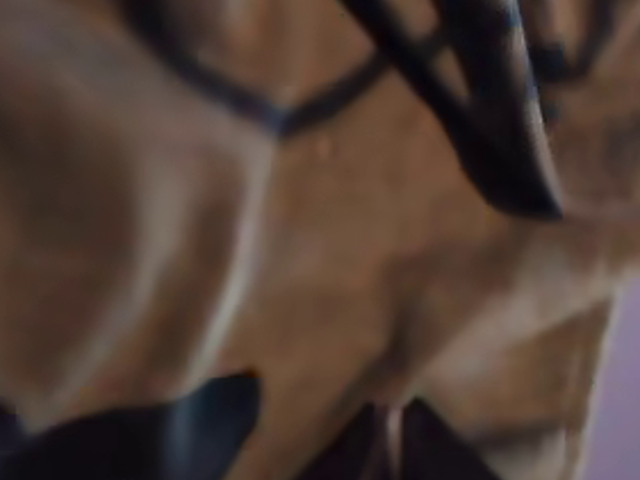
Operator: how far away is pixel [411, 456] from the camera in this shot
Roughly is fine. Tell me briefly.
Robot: In this image, the depth of pixel [411, 456] is roughly 11 cm.
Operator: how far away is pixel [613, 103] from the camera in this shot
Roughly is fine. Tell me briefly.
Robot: In this image, the depth of pixel [613, 103] is roughly 19 cm.
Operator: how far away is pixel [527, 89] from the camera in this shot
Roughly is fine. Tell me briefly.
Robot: In this image, the depth of pixel [527, 89] is roughly 17 cm.
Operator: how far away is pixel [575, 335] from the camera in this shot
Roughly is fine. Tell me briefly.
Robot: In this image, the depth of pixel [575, 335] is roughly 21 cm.
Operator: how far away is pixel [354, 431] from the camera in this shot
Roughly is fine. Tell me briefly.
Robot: In this image, the depth of pixel [354, 431] is roughly 12 cm.
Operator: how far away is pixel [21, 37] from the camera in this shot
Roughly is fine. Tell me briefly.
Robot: In this image, the depth of pixel [21, 37] is roughly 13 cm.
